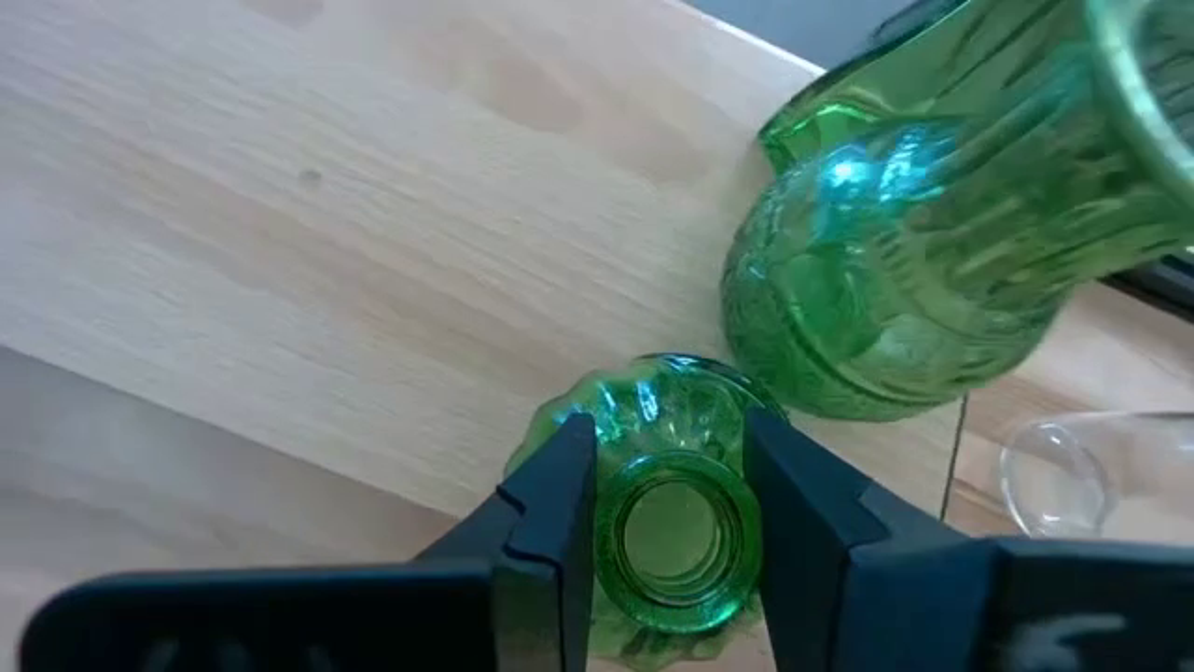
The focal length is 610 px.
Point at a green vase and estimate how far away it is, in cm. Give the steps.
Location: (922, 239)
Edge pixels: (929, 118), (1042, 335)
Size in the image = sqrt((1042 - 929)**2 + (335 - 118)**2) = 245 px
Physical size ~ 5.2 cm
Distance = focal length * physical size / size in the image = 610 * 5.2 / 245 = 12.9 cm
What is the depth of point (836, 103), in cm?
18.7
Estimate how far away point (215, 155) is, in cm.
18.6
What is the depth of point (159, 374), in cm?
17.0
